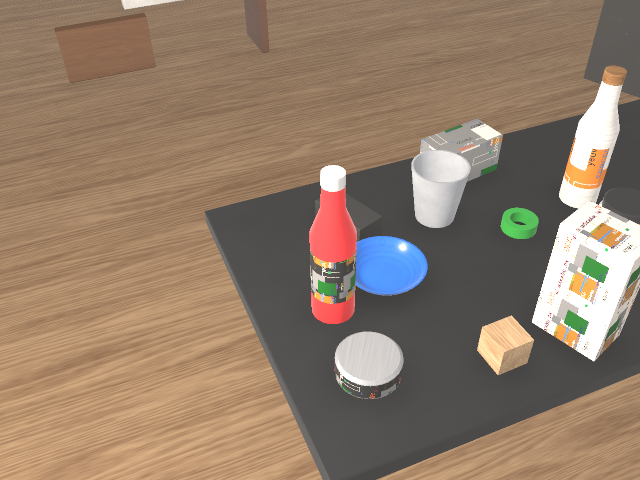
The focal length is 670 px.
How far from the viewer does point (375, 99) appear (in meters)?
2.639

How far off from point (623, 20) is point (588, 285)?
480mm

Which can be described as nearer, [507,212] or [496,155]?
[507,212]

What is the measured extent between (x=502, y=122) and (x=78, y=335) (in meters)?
1.667

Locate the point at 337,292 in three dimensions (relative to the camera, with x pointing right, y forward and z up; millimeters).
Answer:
(23, 869, -69)

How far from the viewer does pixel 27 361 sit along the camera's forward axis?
5.477ft

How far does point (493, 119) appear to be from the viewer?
2513 mm

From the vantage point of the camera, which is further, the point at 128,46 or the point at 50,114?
the point at 128,46

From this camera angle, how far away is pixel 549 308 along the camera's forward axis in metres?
0.869

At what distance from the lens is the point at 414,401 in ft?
2.666

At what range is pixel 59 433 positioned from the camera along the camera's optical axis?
4.960 feet

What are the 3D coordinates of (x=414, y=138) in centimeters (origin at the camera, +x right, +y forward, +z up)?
(34.3, 242.1, 36.9)

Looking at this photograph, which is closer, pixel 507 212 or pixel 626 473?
pixel 507 212

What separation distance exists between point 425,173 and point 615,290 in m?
0.378

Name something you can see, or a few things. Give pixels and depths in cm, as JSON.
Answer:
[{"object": "box", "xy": [590, 279], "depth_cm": 79.7}, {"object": "cup", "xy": [434, 195], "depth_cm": 100.7}]

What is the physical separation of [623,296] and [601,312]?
0.112ft

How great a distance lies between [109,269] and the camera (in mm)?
1919

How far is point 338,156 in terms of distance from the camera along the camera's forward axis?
7.677 ft
